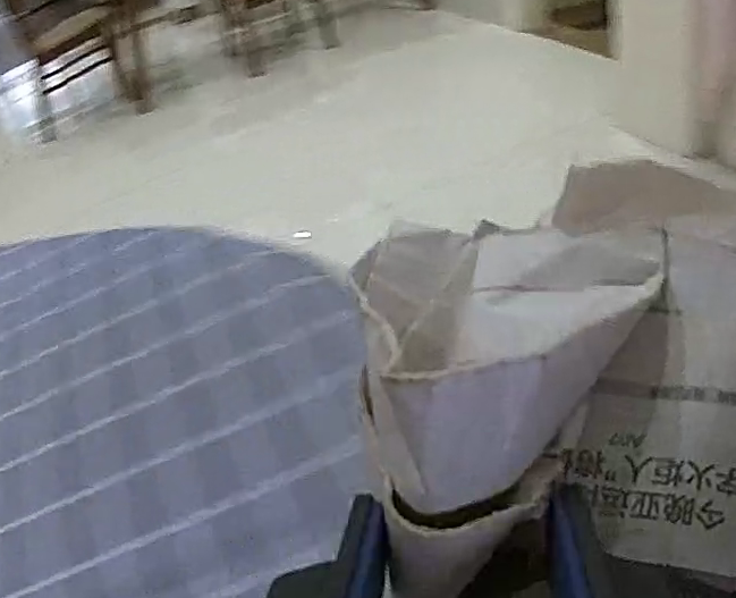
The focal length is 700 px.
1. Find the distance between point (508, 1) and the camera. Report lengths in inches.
Around 102.1 in.
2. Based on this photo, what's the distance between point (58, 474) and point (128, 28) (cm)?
Around 269.1 cm.
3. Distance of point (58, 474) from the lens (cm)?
Around 26.9 cm.
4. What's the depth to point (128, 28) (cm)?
Around 254.8 cm.
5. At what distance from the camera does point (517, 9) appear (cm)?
Around 258.1 cm.
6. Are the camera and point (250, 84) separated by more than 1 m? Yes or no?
Yes.
